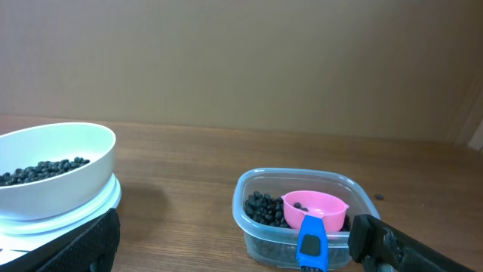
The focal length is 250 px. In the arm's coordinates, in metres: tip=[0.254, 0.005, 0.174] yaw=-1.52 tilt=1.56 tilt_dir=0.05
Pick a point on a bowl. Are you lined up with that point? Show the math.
Bowl: at (39, 199)
Spot straight below the gripper: below the picture
Offset right in the picture: about -0.208 m
Offset up in the picture: about 0.131 m
Picture right, in the arm's axes = (cos(yaw), sin(yaw)) = (cos(-1.52), sin(-1.52)) = (0.051, -0.999)
Picture up, in the arm's axes = (-sin(yaw), cos(yaw)) = (0.999, 0.051)
Move = offset right * picture right + offset up * picture up = -0.208 * (0.051, -0.999) + 0.131 * (0.999, 0.051) = (0.120, 0.214) m
New position = tip + move = (0.254, 0.005) + (0.120, 0.214) = (0.374, 0.219) m
Distance to move = sqrt(0.120^2 + 0.214^2) = 0.245 m
Lined up (within 0.02 m)? 0.245 >= 0.02, so no
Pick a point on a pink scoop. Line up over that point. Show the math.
Pink scoop: at (326, 207)
Spot straight below the gripper: below the picture
Offset right in the picture: about 0.120 m
Offset up in the picture: about 0.178 m
Picture right, in the arm's axes = (cos(yaw), sin(yaw)) = (cos(-1.52), sin(-1.52)) = (0.051, -0.999)
Picture up, in the arm's axes = (-sin(yaw), cos(yaw)) = (0.999, 0.051)
Move = offset right * picture right + offset up * picture up = 0.120 * (0.051, -0.999) + 0.178 * (0.999, 0.051) = (0.184, -0.111) m
New position = tip + move = (0.254, 0.005) + (0.184, -0.111) = (0.438, -0.106) m
Distance to move = sqrt(0.184^2 + (-0.111)^2) = 0.215 m
Already lined up (within 0.02 m)? 0.215 >= 0.02, so no
